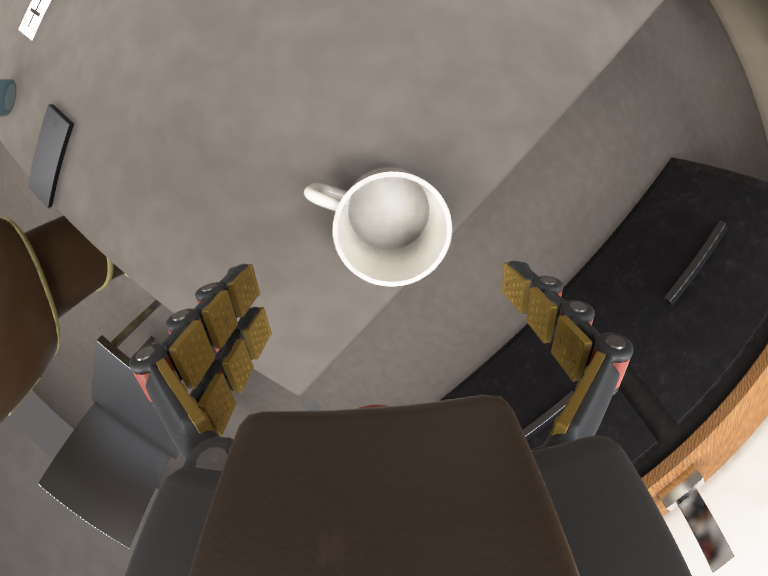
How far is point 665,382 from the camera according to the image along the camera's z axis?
622 millimetres

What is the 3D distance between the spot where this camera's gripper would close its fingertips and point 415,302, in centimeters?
109.7

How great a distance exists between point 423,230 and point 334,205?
0.122 m

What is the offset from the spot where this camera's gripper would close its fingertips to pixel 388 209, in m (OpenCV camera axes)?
(0.006, -0.085, 0.169)

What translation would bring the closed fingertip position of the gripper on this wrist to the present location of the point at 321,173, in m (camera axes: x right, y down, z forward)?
(-0.066, -0.123, 0.156)

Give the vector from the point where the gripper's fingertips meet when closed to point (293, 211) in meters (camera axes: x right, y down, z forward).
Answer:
(-0.100, -0.086, 0.173)

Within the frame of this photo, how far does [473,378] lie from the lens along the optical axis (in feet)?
4.457

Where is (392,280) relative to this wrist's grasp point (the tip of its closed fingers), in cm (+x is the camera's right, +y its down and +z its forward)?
(0.9, -0.7, 11.7)

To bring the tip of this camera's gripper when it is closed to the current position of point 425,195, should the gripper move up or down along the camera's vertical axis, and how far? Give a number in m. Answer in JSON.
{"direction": "up", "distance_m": 0.099}

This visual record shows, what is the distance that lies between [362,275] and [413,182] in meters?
0.122

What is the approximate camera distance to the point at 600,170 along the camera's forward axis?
1024 millimetres

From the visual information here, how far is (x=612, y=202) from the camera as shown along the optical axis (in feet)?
3.543

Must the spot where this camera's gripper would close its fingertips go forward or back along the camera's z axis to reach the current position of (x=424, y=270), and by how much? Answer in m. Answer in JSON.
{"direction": "forward", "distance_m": 0.112}

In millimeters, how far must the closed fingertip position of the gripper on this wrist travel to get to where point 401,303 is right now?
1093

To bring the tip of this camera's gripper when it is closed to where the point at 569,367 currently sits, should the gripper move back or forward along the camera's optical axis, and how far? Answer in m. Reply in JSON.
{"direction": "back", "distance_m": 0.065}

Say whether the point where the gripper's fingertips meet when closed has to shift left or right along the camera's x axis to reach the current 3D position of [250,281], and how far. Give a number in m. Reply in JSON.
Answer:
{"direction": "left", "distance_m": 0.068}

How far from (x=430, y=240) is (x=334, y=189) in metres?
0.109

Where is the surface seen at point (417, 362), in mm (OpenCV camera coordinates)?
(148, 330, 1388)

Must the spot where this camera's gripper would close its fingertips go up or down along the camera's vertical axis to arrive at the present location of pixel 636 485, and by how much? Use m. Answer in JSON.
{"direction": "down", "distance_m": 0.032}

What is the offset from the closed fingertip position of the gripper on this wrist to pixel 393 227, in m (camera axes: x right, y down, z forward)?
(0.012, -0.066, 0.178)
